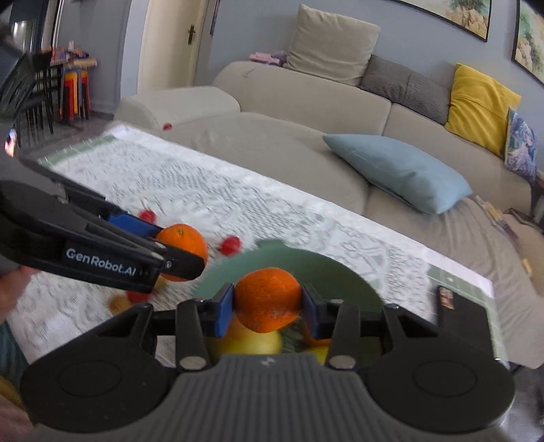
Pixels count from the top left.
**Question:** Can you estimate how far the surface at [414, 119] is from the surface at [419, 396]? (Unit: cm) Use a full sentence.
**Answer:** Measured point to point, the surface at [419, 396] and the surface at [414, 119] are 131.5 centimeters apart.

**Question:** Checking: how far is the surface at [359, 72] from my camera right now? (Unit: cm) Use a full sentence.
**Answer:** The surface at [359, 72] has a depth from the camera of 108.9 centimeters.

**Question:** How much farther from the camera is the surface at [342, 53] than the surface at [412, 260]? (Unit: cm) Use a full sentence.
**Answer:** In this image, the surface at [342, 53] is behind the surface at [412, 260] by roughly 59.9 centimeters.

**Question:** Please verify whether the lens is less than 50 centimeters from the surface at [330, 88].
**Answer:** no

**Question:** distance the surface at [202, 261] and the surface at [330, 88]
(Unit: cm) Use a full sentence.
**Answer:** The vector from the surface at [202, 261] to the surface at [330, 88] has a length of 125.0 centimeters.

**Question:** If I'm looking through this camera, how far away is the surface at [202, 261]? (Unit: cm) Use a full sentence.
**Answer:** The estimated depth of the surface at [202, 261] from the camera is 17.3 centimeters.

